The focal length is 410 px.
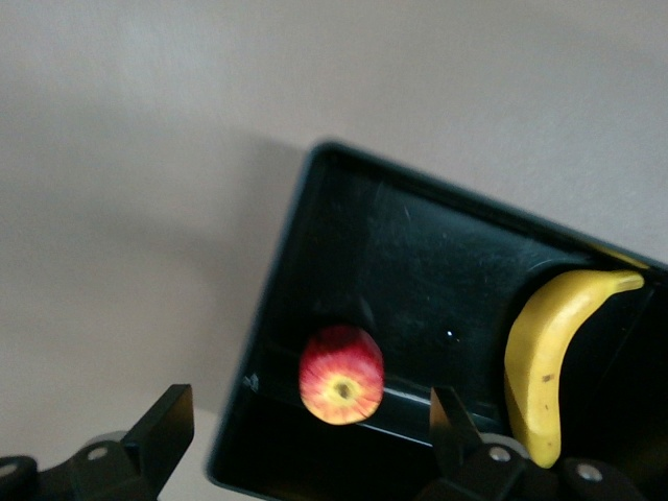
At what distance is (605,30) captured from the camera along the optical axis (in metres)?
0.295

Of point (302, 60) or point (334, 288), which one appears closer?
point (302, 60)

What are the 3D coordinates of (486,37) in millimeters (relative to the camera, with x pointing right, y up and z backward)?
(111, 161, -296)

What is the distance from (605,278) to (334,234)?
0.218 meters

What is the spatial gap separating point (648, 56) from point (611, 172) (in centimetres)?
8.6

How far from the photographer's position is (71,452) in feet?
1.268

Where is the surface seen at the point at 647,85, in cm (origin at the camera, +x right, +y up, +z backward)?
(23.5, 12.9, -30.5)

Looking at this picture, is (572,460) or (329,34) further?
(329,34)

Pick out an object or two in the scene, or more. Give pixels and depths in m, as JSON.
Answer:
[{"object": "box wall", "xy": [273, 324], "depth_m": 0.351}, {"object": "apple", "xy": [341, 374], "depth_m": 0.288}, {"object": "banana", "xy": [544, 361], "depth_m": 0.314}]

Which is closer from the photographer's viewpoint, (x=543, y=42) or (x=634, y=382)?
(x=543, y=42)

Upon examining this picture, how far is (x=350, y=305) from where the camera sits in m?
0.347

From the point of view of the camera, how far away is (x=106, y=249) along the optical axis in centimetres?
33.7

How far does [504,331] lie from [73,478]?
1.087ft

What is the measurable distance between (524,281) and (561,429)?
0.504 feet

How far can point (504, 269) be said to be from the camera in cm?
33.9

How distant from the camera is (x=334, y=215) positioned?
1.075 ft

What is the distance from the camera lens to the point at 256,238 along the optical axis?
0.335 meters

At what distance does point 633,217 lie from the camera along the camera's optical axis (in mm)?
329
